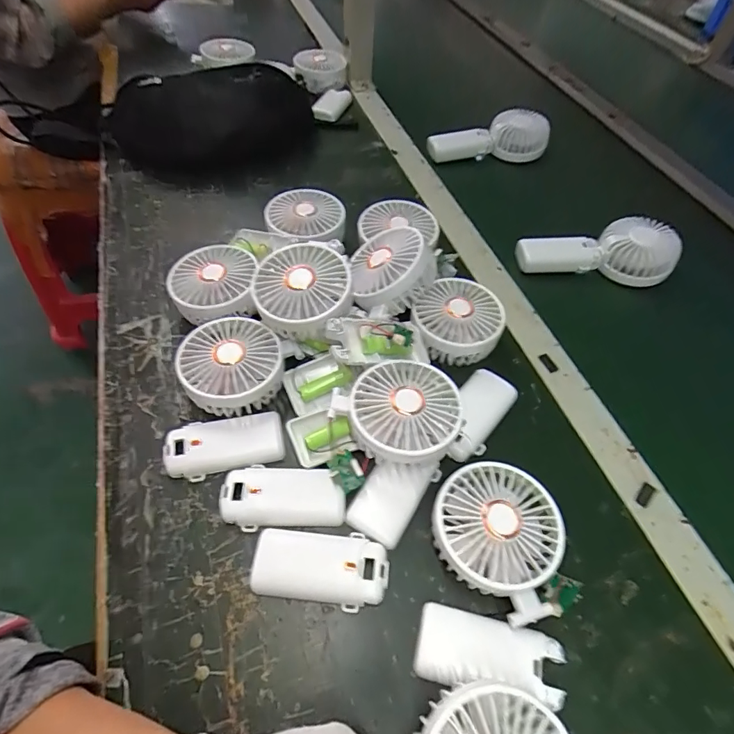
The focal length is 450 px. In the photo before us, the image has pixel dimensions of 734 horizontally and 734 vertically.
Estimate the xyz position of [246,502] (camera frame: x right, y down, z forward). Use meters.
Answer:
(-0.091, 0.102, 0.343)

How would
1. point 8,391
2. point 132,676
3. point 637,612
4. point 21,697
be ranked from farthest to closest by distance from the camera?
point 8,391 → point 637,612 → point 132,676 → point 21,697

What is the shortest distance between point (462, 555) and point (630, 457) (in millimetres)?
199

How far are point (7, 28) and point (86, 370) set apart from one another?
853mm

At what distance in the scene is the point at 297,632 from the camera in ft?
1.000

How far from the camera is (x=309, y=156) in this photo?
691 millimetres

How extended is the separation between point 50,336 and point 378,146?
3.844 ft

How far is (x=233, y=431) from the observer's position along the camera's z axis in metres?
0.377

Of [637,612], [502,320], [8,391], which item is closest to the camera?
[637,612]

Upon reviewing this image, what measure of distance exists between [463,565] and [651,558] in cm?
16.4

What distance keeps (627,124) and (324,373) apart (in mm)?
761

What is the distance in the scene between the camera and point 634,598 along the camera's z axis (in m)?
0.330

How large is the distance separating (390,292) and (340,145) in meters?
0.424

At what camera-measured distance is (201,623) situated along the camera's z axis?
0.305m

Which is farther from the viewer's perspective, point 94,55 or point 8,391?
point 8,391

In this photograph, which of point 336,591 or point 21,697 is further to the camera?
point 336,591

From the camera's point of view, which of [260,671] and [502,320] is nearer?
[260,671]

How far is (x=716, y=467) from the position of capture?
0.490m

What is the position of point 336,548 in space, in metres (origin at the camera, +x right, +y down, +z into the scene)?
(-0.022, 0.131, 0.328)

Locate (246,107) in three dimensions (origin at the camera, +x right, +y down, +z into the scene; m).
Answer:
(-0.170, -0.366, 0.638)

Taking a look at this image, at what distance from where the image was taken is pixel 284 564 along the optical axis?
1.059 feet

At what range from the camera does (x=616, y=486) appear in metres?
0.381

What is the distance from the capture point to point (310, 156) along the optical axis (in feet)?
2.265
